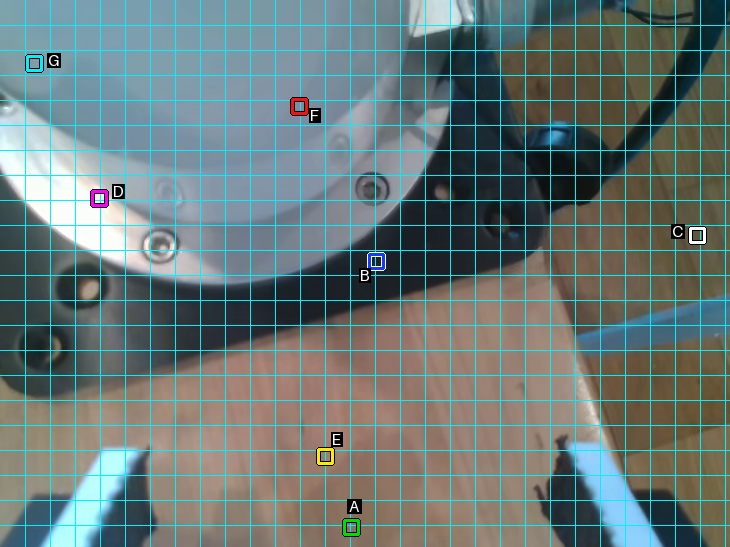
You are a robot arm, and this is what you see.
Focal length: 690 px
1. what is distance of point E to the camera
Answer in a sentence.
The depth of point E is 0.182 m.
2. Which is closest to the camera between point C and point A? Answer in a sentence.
In this photo, of point C and point A, the one closer to the camera is point A.
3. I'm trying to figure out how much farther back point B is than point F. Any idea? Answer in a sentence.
Point B is farther from the camera than point F by 0.082 m.
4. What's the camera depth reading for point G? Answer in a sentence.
The distance between the lens and point G is 0.074 m.
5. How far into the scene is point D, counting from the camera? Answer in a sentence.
From where the picture was taken, point D is about 0.163 m away.
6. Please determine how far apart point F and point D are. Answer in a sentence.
The direct distance between point F and point D works out to 0.087 m.
